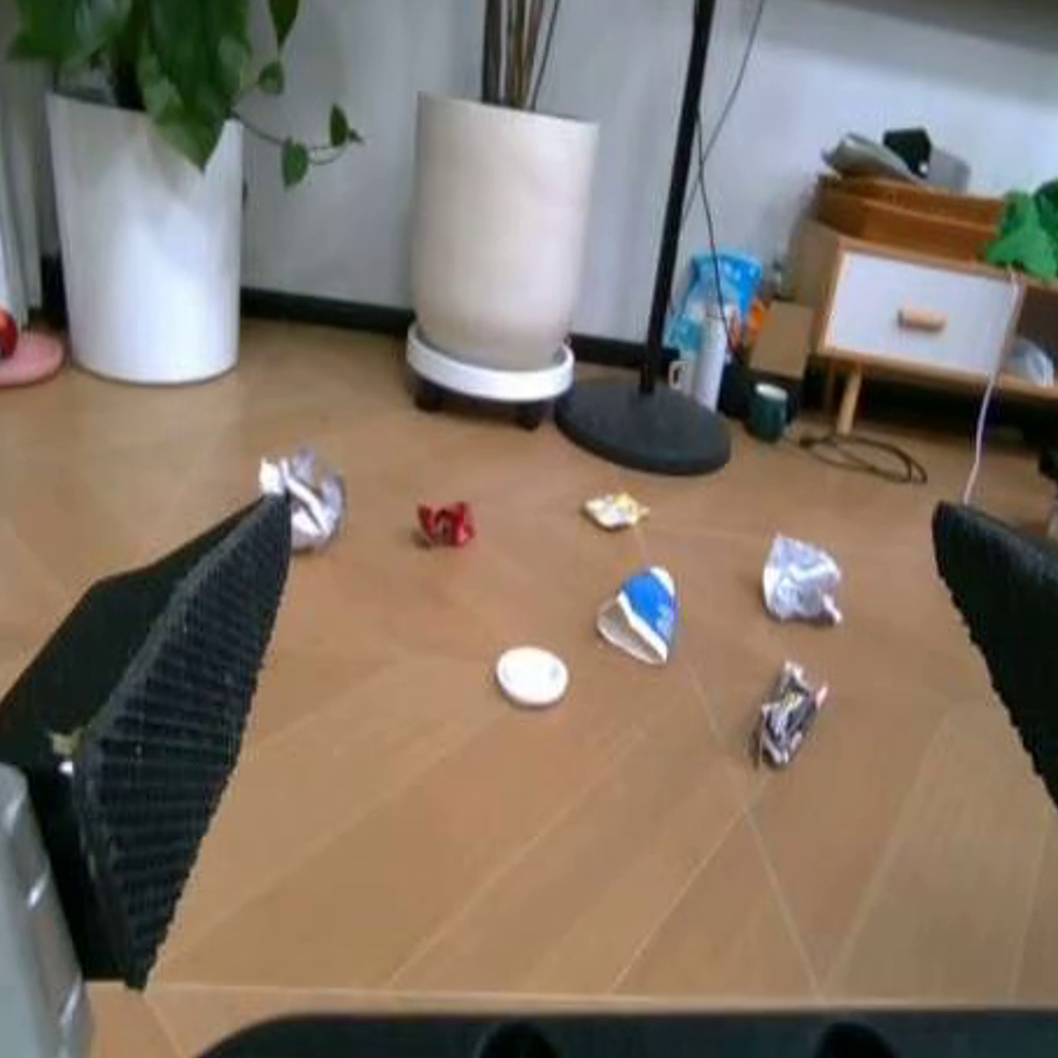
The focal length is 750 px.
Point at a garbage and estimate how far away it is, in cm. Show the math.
Location: (800, 576)
Endpoints: (763, 576), (837, 582)
Size in pixels = sqrt((837 - 763)^2 + (582 - 576)^2) = 74 px
Physical size ≈ 11.8 cm
Distance = focal length * physical size / size in pixels = 750 * 11.8 / 74 = 119.6 cm
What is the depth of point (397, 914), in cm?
70.4
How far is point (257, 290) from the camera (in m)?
2.036
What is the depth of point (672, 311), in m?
2.140
